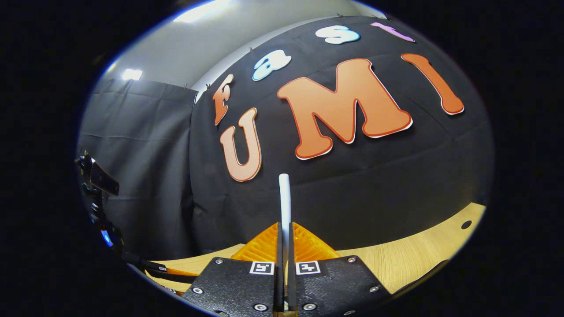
- How far back from the lens is the point at (249, 208)? Give it in centimetres.
- 56.8 centimetres
- Which lies at the greater depth: the point at (332, 159) or the point at (379, 193)?
- the point at (332, 159)
- depth of the point at (373, 164)
Give it in centimetres.
- 30.4 centimetres
- Which is nearer in depth, the point at (210, 134) or the point at (370, 202)?
- the point at (370, 202)
- Could you estimate how far the point at (219, 169) is from the camera? Give it in centimetres.
- 71.1 centimetres
